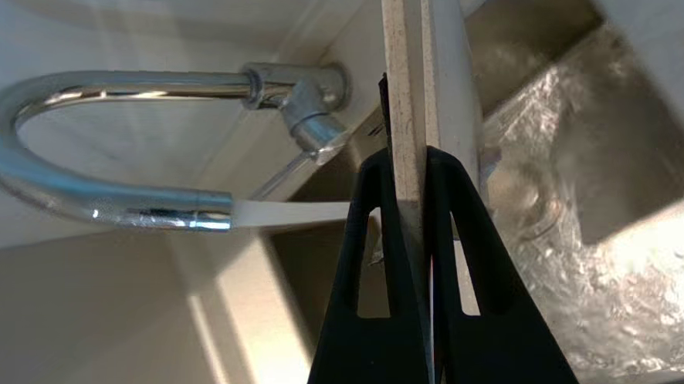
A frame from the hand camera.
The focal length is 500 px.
How far is the surface at 43,130 from where the picture was taken?
A: 1050 mm
B: 537 mm
B
Who is nearer to the camera, the surface at 63,281 or the surface at 248,103?
A: the surface at 248,103
B: the surface at 63,281
A
Depth reading at the surface at 299,32?
A: 1451 mm
B: 334 mm
C: 889 mm
D: 544 mm
D
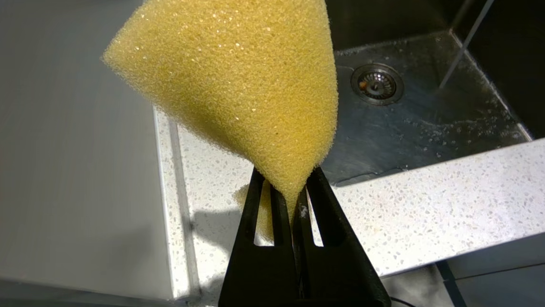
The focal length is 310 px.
How far is the surface at 537,125 from where the picture was taken?
A: 999 mm
B: 609 mm
B
Who is nearer to the camera, the surface at 360,33 or the surface at 470,141?
A: the surface at 470,141
B: the surface at 360,33
A
Depth reading at the surface at 464,89?
A: 697 mm
B: 277 mm
C: 439 mm
A
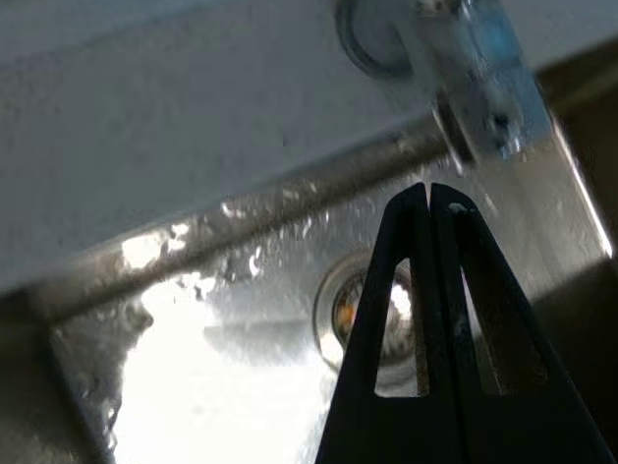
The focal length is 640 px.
How far is the surface at 616,429 from where the picture was taken?
A: 564 mm
B: 122 mm
C: 262 mm
A
Depth reading at the surface at 383,105?
A: 335 mm
B: 153 mm
A
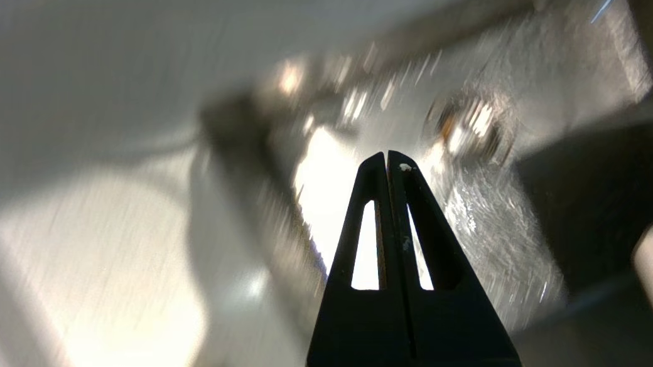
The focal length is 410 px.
How far is the surface at 590,177 from where the picture was taken?
A: 258 mm
B: 66 mm
C: 512 mm
D: 130 mm
C
Depth reading at the surface at 202,105?
A: 321 mm
B: 175 mm
A
